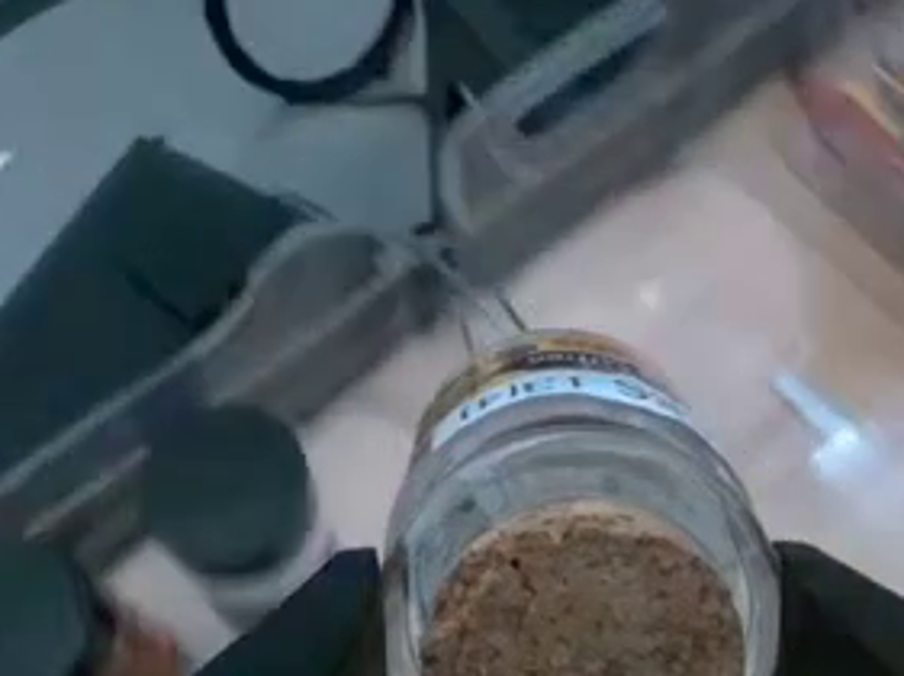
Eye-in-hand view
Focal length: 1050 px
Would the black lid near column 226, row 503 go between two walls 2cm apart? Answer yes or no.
No
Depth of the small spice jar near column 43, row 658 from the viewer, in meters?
0.256m
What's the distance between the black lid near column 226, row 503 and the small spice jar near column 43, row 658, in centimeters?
5.8cm
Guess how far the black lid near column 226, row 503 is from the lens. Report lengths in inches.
10.5in
